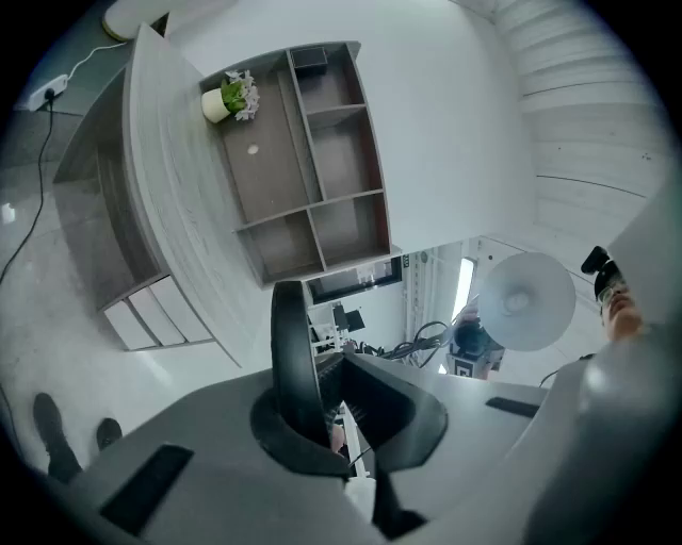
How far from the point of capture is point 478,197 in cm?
72.4

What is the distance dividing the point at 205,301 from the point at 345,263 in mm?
494

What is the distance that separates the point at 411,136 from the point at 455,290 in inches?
80.23

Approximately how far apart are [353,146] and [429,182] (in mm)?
413

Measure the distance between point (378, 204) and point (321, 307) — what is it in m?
3.144

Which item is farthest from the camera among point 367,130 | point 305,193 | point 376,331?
point 376,331

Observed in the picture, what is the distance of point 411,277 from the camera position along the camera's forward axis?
2.917 meters

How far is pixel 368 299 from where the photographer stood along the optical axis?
3.431m

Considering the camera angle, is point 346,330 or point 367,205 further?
point 346,330

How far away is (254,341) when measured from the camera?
0.468 m

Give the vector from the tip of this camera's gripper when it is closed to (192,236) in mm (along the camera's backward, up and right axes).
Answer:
(-181, 137, -352)

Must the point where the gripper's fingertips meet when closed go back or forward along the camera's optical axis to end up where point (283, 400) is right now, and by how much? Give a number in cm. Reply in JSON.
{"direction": "back", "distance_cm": 6.0}

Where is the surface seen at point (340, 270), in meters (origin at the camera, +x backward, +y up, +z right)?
(-0.646, 0.007, -0.001)

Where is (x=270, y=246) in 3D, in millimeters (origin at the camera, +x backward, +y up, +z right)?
(-657, 114, -304)

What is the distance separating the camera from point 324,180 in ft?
1.963

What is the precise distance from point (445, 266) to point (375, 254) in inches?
76.02

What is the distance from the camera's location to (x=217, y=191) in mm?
421

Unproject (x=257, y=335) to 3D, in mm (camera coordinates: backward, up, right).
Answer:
(-500, -220, -288)

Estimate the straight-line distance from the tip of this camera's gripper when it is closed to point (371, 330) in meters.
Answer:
3.921

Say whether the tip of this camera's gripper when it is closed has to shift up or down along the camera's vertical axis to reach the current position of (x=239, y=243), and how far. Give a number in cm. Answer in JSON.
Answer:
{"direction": "up", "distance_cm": 15.9}

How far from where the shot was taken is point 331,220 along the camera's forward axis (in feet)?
2.131

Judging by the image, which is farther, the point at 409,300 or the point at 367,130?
the point at 409,300

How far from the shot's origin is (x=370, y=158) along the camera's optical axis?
1.705 feet

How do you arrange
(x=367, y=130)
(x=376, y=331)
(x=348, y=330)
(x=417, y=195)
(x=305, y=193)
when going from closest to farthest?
1. (x=367, y=130)
2. (x=305, y=193)
3. (x=417, y=195)
4. (x=348, y=330)
5. (x=376, y=331)

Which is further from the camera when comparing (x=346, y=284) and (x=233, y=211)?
(x=346, y=284)

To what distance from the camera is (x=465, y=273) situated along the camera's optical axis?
1.435 metres

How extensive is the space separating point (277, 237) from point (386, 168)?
0.569m
